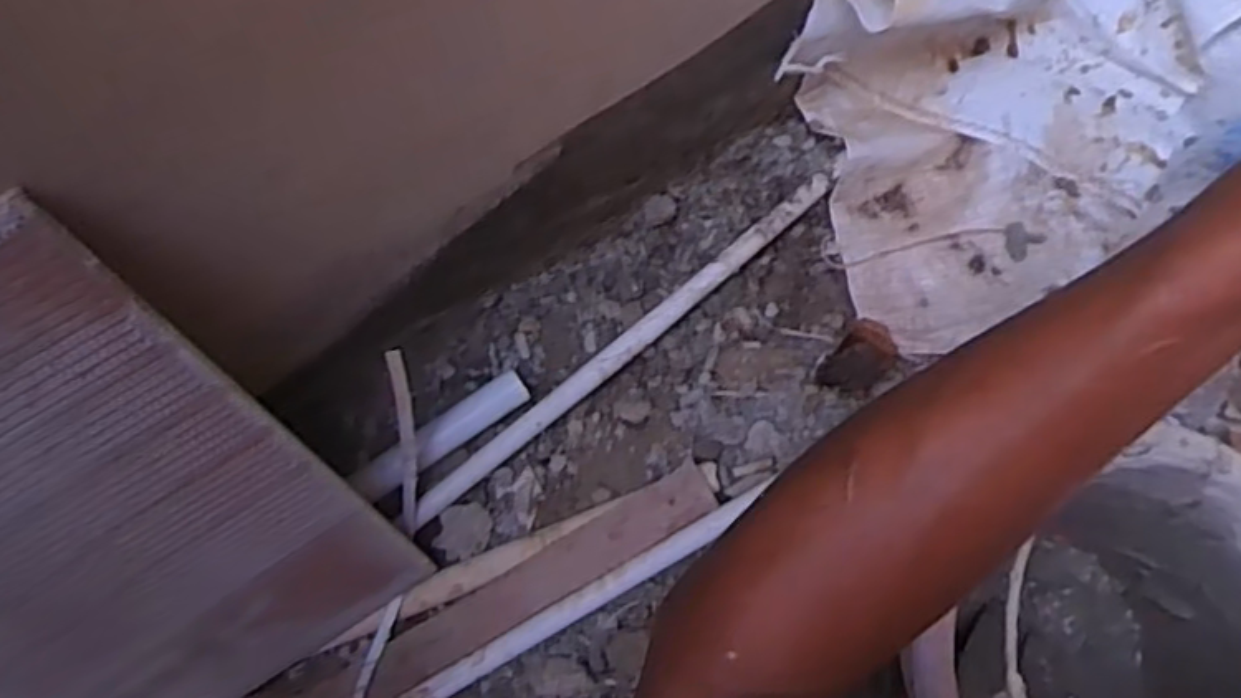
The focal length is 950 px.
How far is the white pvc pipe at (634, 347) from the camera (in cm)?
68.0
